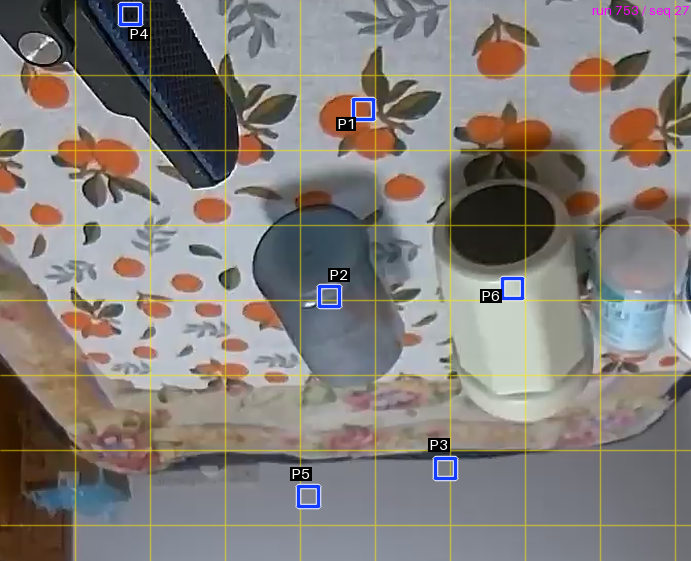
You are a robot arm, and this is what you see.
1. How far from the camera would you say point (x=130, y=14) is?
Approximately 8.1 cm.
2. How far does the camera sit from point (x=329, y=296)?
32.0 cm or so.
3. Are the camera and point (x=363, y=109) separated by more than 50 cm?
no
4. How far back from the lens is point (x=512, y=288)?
About 29.2 cm from the camera.
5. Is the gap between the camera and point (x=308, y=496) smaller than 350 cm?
yes
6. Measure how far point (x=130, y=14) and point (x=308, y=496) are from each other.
It comes to 233.4 cm.
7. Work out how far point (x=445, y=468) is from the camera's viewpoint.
I'd say 229.4 cm.
